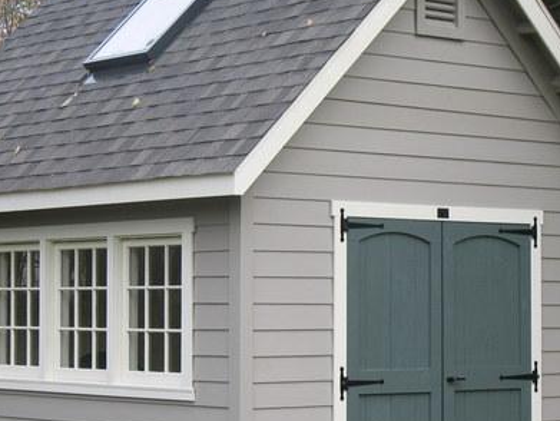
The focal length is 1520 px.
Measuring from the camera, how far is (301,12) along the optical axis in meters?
10.1

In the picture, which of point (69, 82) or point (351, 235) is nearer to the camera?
point (351, 235)

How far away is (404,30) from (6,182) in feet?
9.68

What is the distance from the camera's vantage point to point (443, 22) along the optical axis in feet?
33.4

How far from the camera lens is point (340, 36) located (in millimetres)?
9423

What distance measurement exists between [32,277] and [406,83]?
3.10 meters

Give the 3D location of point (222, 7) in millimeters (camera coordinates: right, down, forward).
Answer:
(-413, -1467, 11090)

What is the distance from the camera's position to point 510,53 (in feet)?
34.4

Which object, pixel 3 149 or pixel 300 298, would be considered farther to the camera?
pixel 3 149

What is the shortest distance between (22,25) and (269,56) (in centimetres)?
439

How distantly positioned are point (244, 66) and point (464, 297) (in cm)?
212

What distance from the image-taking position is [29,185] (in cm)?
1034

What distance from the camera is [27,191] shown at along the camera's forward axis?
10313 mm

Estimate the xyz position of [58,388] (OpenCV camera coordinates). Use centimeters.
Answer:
(-154, 124, 1058)

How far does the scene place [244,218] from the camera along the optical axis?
30.2ft

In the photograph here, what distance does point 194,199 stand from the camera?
31.3 feet

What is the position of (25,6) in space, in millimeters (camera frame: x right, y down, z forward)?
(-4876, -3905, 29477)

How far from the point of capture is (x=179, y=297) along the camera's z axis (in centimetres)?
980

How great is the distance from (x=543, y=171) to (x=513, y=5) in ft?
3.86

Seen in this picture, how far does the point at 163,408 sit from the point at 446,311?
6.44 ft
